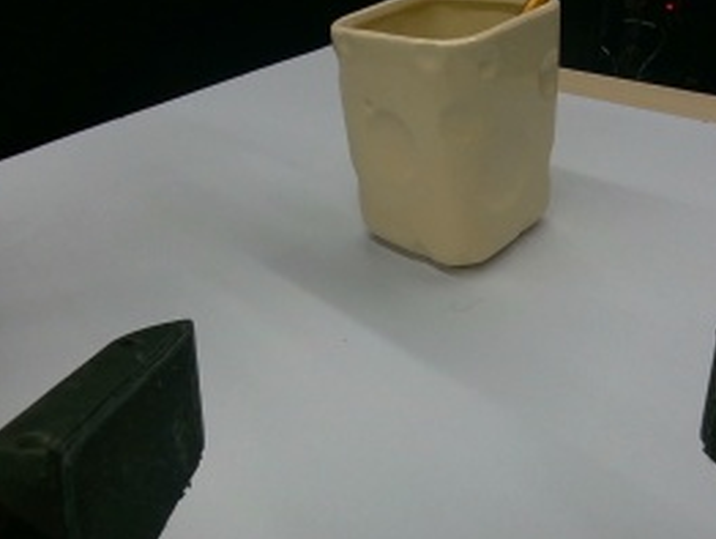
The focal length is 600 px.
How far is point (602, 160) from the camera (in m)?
0.371
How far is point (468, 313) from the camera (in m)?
0.267
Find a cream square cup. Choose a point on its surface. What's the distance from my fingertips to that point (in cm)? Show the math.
Where the fingertips would meet: pixel (447, 343), depth ≈ 11.2 cm
Cream square cup: pixel (446, 56), depth ≈ 22.5 cm
Ahead = object depth - fingertip depth = 22.5 - 11.2 = 11.3 cm
Right of the fingertips ≈ 0.9 cm
Down from the fingertips ≈ -10.2 cm
Straight-line distance = √(ahead² + right² + down²) = √(11.3² + 0.9² + (-10.2)²) = 15.2 cm
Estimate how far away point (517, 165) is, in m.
0.277
